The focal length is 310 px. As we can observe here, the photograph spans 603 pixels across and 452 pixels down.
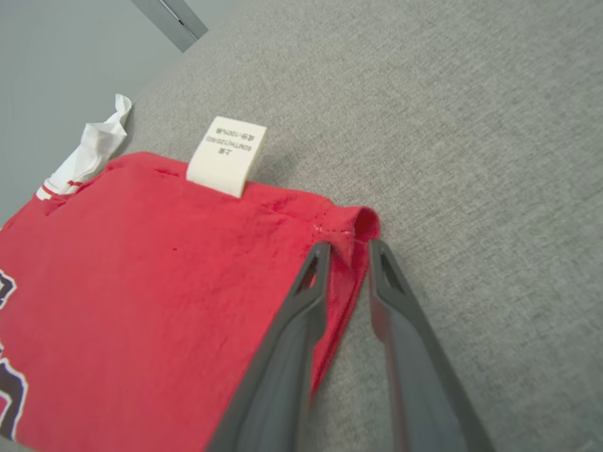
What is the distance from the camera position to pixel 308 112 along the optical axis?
0.157 metres

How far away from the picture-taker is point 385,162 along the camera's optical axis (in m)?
0.119

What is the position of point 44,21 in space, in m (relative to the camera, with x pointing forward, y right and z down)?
(0.580, -0.460, -0.367)

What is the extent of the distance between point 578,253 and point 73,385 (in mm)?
199

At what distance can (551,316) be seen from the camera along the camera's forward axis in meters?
0.075

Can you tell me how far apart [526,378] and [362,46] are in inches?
6.24

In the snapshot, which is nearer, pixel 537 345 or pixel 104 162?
pixel 537 345

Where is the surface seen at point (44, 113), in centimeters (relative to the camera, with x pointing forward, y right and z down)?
(69.2, -53.6, -23.5)

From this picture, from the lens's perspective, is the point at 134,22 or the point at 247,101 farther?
the point at 134,22

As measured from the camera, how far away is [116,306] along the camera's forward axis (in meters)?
0.148

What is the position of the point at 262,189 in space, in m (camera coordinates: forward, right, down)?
(0.133, -0.016, -0.015)

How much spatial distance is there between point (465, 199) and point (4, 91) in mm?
879

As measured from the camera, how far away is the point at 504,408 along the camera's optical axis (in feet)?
0.249

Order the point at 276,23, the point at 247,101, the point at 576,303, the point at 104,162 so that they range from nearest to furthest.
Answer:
the point at 576,303 → the point at 247,101 → the point at 276,23 → the point at 104,162

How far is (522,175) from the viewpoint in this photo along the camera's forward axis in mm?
90

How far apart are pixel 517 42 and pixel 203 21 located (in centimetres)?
68.4

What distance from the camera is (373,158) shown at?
0.123 m

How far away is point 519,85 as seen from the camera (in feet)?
0.334

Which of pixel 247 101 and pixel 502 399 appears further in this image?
pixel 247 101

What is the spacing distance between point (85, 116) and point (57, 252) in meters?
0.655

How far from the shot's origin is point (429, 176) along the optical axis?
0.107 meters

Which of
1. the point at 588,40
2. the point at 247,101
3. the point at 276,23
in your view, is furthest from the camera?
the point at 276,23

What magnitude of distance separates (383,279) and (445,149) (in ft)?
0.193
